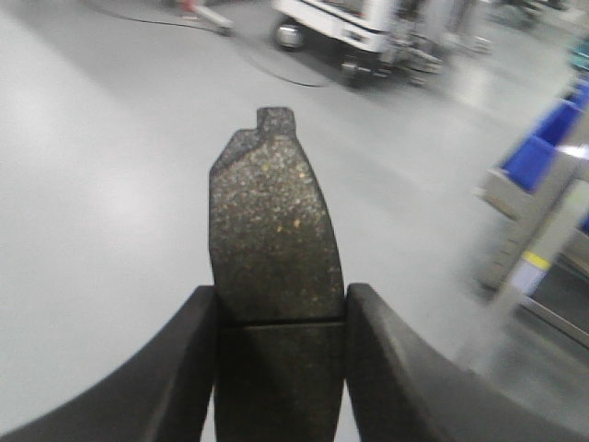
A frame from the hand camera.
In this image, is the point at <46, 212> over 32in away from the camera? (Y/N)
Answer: Y
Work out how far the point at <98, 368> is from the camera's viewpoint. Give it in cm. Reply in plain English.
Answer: The camera sees the point at <98, 368> at a depth of 112.8cm.
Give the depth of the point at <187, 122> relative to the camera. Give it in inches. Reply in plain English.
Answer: The distance between the lens and the point at <187, 122> is 79.7in.
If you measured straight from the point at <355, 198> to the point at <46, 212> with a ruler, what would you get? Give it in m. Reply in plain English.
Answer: In the real scene, the point at <355, 198> and the point at <46, 212> are separated by 1.104m, point to point.
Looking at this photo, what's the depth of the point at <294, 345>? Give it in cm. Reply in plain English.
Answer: From the viewpoint of this photo, the point at <294, 345> is 11.6cm away.
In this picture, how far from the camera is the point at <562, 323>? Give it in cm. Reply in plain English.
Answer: From where the picture was taken, the point at <562, 323> is about 139.4cm away.
